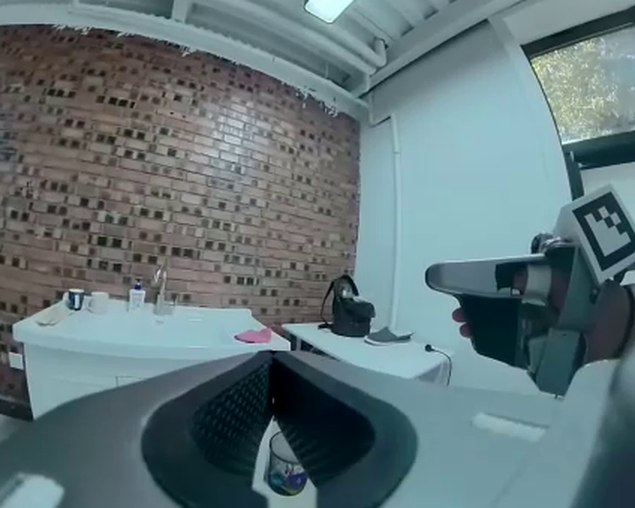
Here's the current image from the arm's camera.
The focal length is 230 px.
| the point at (408,352) to the point at (93,337) straight line (meters) | 1.34 |
| the point at (421,262) to the point at (96,111) straight line (meters) | 2.14 |
| the point at (271,201) to the point at (292,33) straight line (meters) | 1.29 |
| the point at (369,240) z distance from camera (meters) | 1.81 |
| the point at (421,262) camera distance (meters) | 1.44 |
| camera-nearest of the point at (93,337) and the point at (408,352) | point at (93,337) |
| the point at (292,33) z distance from camera (meters) | 1.24 |
| the point at (96,111) observed depth (meters) | 0.72 |
